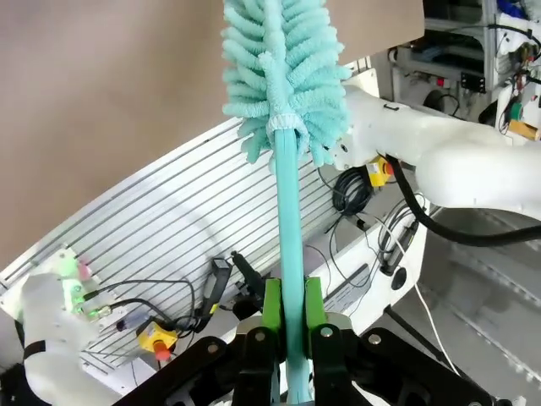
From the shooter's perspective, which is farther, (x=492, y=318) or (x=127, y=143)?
(x=492, y=318)

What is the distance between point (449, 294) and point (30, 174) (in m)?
2.384

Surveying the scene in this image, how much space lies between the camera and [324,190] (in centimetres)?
83.6

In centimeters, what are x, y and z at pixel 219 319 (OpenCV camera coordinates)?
(-15.1, 30.2, 79.1)

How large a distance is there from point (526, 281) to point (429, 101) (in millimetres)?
1581

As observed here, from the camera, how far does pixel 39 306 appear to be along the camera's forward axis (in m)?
0.431

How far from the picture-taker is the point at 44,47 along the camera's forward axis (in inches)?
9.89

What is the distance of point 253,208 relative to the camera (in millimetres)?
731

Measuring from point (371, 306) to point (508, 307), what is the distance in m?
1.462

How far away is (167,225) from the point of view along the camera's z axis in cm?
62.1

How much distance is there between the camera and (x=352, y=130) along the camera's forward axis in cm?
65.1

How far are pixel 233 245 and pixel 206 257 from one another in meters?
0.074

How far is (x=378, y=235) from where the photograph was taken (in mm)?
886

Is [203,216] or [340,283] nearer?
[203,216]

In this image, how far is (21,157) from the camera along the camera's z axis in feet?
0.961

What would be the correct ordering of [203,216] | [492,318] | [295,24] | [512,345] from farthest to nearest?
[492,318], [512,345], [203,216], [295,24]

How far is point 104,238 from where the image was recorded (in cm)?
55.0

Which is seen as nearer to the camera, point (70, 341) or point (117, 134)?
point (117, 134)

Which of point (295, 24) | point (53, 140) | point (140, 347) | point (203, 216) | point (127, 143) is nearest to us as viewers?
point (295, 24)

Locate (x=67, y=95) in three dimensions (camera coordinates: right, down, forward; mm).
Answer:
(-254, -138, 297)

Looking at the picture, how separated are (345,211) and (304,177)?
20.2 centimetres

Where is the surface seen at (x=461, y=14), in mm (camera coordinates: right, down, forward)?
(1339, -1384, 1584)

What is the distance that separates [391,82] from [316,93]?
2094 mm
